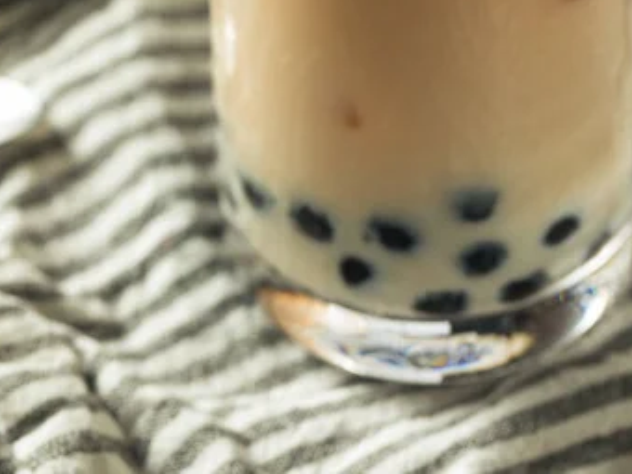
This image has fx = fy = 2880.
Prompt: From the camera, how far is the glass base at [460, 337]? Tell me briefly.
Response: Its depth is about 0.501 meters.

